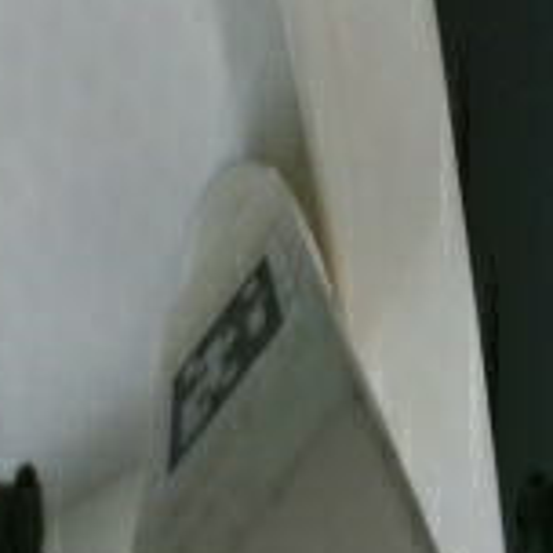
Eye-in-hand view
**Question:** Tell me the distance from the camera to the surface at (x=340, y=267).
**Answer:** 121 mm.

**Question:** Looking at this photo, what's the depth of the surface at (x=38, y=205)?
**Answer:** 136 mm.

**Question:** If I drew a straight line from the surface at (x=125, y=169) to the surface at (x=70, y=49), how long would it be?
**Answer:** 20 mm.

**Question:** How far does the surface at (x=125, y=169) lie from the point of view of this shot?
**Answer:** 137 mm.

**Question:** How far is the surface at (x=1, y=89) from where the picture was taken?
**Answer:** 131 mm.

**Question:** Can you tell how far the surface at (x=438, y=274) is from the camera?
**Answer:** 123 mm.

